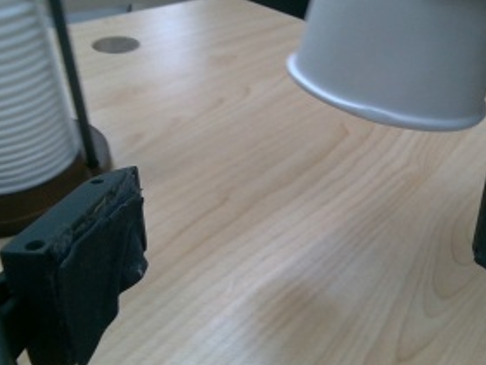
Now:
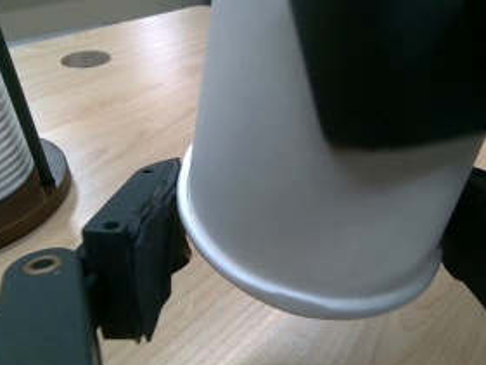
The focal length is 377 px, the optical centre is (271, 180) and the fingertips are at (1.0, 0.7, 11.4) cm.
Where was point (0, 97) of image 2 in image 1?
[57, 83]
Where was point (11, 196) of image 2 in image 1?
[60, 176]
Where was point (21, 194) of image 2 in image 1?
[69, 174]
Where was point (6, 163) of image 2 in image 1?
[57, 145]
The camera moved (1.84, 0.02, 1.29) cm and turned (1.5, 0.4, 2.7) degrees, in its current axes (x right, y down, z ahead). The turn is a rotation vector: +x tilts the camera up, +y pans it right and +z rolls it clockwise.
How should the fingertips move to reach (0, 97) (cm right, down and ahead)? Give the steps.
Match in image 1: (57, 83)
Lens distortion: small
With the camera's turn undone = (57, 83) rotated by (-1.5, -0.4, -2.7) degrees = (51, 103)
Disparity in x = 51 - 0 = 51 px
Pixels from centre = 51 - 271 = -220 px
Depth = (focal length * move right - pixels from centre * move ahead) / disparity = (377 * 1.84 - (-220) * 1.29) / 51 = (693.68 - (-283.8)) / 51 = 977.48 / 51 = 19.2 cm
Right of the camera ≈ -14.0 cm
Down from the camera ≈ -4.3 cm
From the fingertips = (right, down, depth) - fingertips = (-14.0, -4.3, 19.2) - (1.0, 0.7, 11.4) = (-15.0, -5.0, 7.8) cm
Between the fingers? no
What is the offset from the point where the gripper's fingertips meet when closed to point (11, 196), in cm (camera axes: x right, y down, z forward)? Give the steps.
Match in image 1: (60, 176)
Lens distortion: small
With the camera's turn undone = (60, 176) rotated by (-1.5, -0.4, -2.7) degrees = (57, 196)
Disparity in x = 57 - 11 = 46 px
Pixels from centre = 57 - 271 = -214 px
Depth = (focal length * move right - pixels from centre * move ahead) / disparity = (377 * 1.84 - (-214) * 1.29) / 46 = (693.68 - (-276.06)) / 46 = 969.74 / 46 = 21.1 cm
Right of the camera = (x - centre x) * depth / focal length = (11 - 271) * 21.1 / 377 = -14.6 cm
Down from the camera = (y - centre y) * depth / focal length = (196 - 180) * 21.1 / 377 = 0.9 cm
From the fingertips = (right, down, depth) - fingertips = (-14.6, 0.9, 21.1) - (1.0, 0.7, 11.4) = (-15.6, 0.2, 9.7) cm
Between the fingers? no
